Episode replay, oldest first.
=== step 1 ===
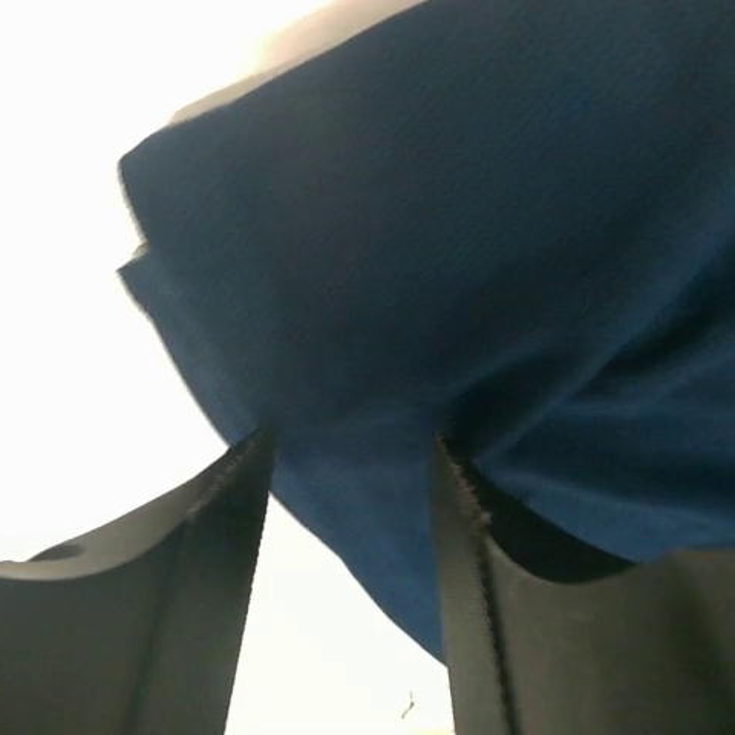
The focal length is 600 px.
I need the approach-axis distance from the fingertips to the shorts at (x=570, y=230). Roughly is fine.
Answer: 15 mm.
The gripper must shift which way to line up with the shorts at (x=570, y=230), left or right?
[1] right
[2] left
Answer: 1
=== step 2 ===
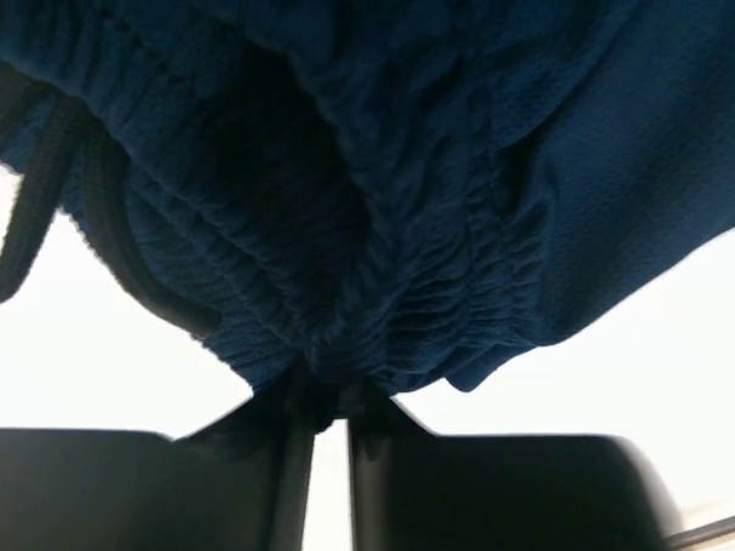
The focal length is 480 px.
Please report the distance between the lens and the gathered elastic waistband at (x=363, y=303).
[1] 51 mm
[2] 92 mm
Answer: 2
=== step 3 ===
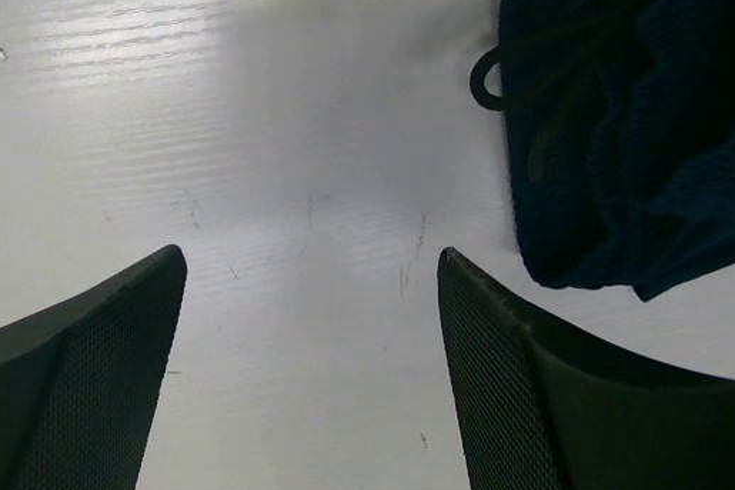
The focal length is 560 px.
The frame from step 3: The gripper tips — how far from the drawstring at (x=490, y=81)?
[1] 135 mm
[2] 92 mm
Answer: 1
